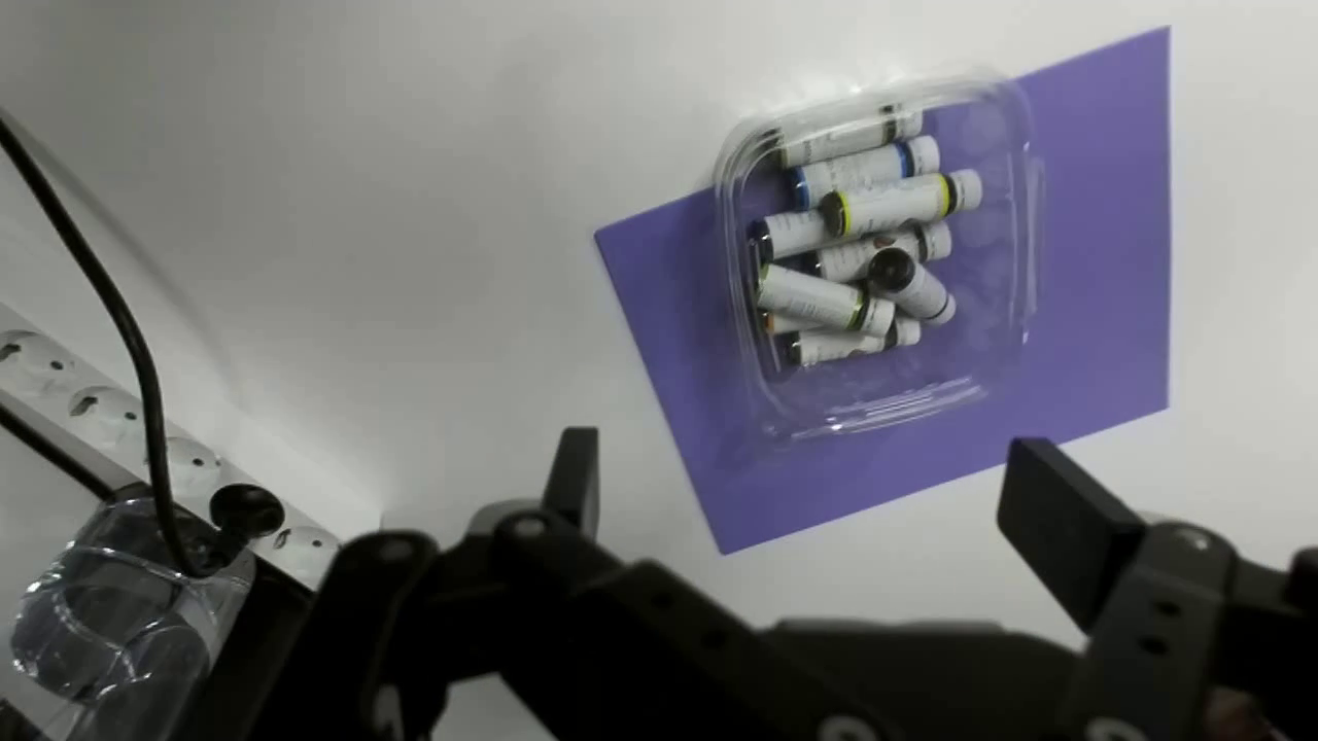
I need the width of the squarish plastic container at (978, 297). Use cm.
18.9
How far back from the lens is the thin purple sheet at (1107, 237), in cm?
46.0
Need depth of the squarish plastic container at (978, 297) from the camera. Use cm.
46.7
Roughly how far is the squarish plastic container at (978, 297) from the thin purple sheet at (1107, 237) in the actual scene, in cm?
8.4
